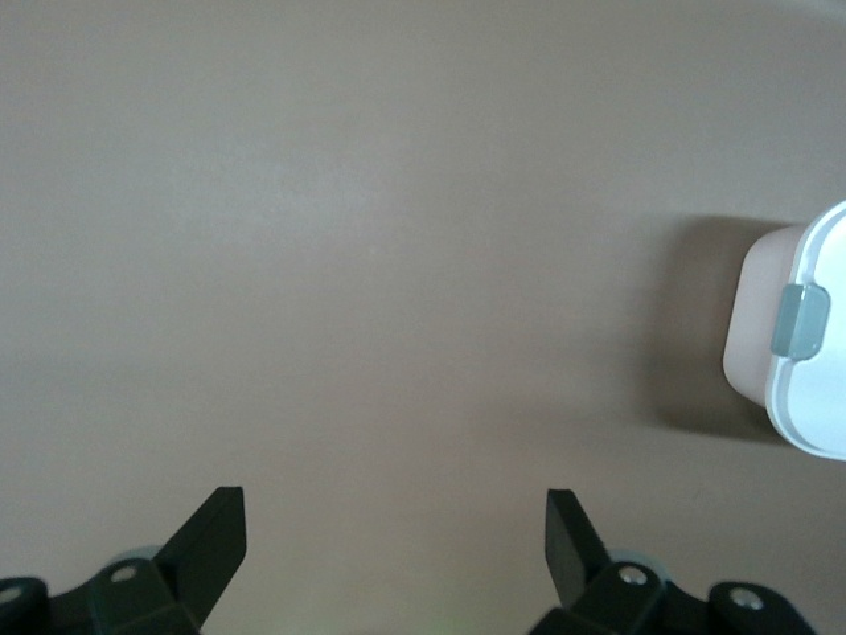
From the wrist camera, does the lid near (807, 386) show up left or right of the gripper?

Right

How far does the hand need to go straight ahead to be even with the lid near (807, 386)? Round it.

11 in

